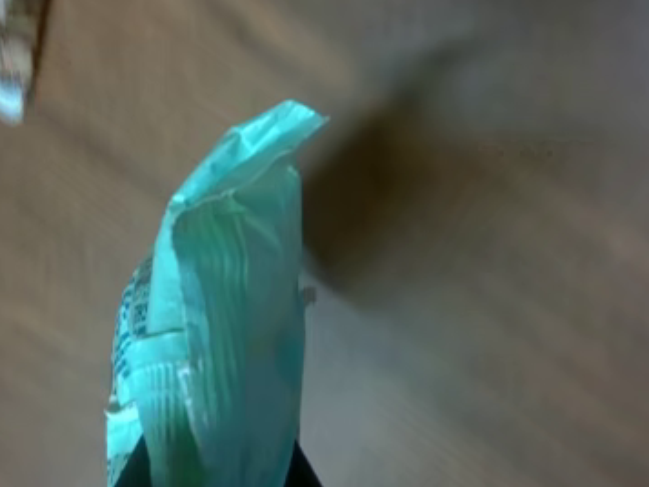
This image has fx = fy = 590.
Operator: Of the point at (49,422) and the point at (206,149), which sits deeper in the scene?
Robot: The point at (49,422).
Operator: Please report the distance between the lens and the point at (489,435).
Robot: 8.0 inches.
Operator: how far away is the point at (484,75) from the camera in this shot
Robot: 6.7 inches.
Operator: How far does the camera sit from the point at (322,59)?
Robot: 7.1 inches.
